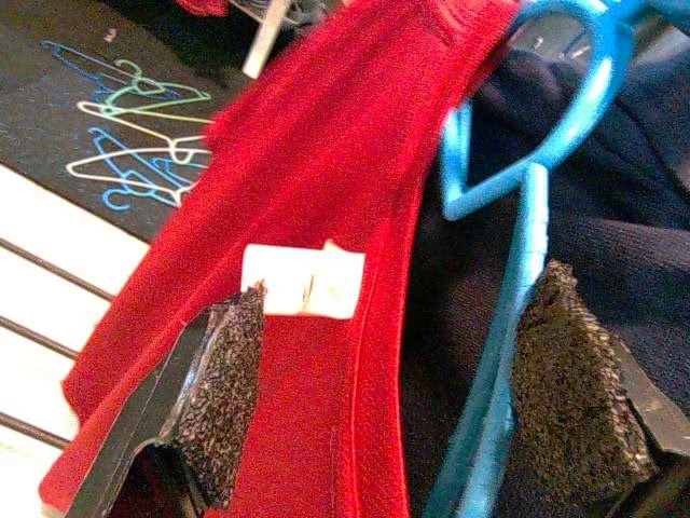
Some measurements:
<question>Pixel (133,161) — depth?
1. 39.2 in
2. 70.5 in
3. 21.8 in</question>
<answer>1</answer>
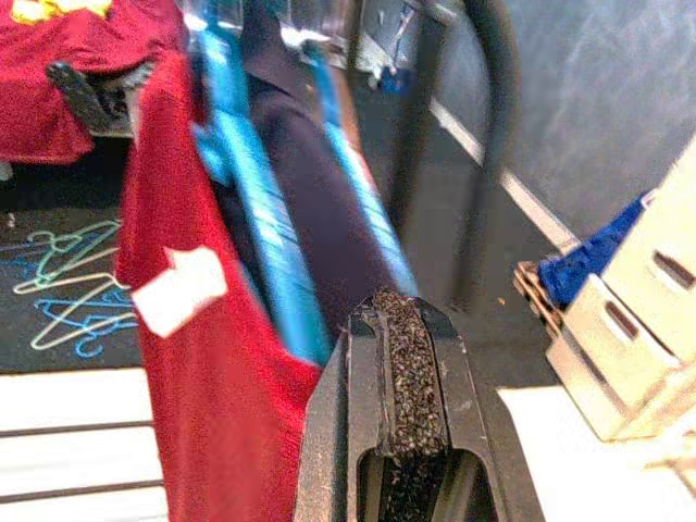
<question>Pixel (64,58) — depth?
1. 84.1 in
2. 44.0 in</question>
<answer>2</answer>
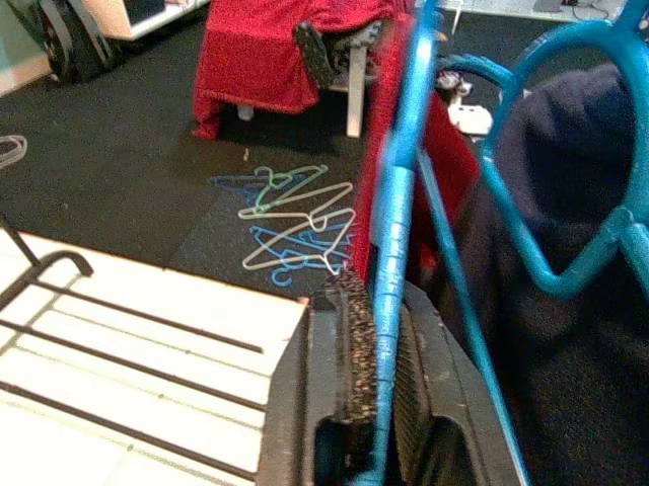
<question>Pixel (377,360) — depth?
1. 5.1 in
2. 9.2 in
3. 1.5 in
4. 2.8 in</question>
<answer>4</answer>
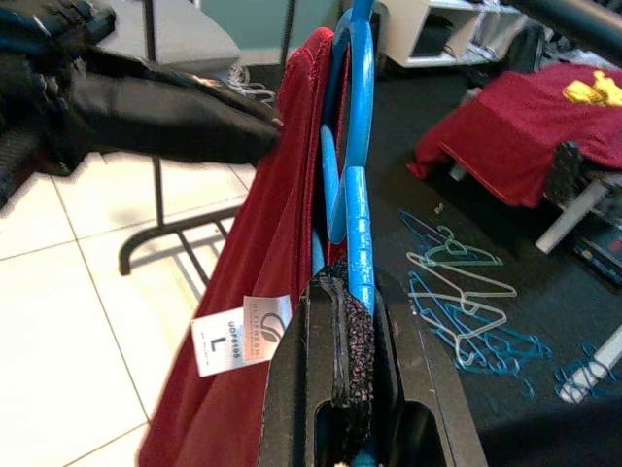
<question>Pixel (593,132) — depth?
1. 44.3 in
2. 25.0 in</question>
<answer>1</answer>
